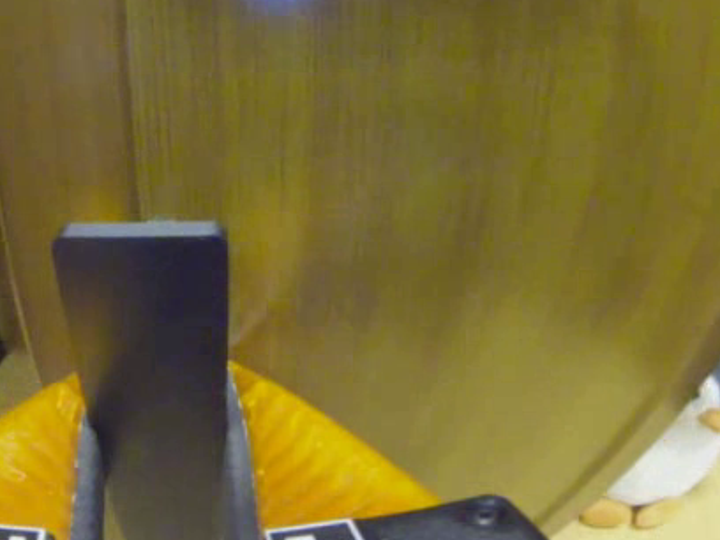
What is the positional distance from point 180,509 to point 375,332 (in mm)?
73

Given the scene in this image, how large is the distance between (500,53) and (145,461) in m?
0.125

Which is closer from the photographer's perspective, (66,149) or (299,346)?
(66,149)

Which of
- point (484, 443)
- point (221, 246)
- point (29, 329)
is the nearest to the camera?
point (221, 246)

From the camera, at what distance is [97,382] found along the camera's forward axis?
0.333 ft

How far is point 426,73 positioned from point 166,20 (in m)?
0.056

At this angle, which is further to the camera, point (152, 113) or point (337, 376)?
point (337, 376)

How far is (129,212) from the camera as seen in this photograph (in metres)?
0.121

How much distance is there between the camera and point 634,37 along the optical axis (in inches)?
4.56

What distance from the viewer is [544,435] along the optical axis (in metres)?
0.210

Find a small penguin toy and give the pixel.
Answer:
(685, 450)

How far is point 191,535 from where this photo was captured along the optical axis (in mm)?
135

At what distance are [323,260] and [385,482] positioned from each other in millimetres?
64

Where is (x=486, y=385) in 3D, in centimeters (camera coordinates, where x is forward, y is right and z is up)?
(18.0, 4.3, -4.3)

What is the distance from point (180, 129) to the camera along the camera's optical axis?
0.112m

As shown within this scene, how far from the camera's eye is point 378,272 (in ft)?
0.475

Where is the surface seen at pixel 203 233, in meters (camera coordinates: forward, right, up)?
(0.090, -0.025, 0.007)

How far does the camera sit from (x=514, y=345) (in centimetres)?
16.9
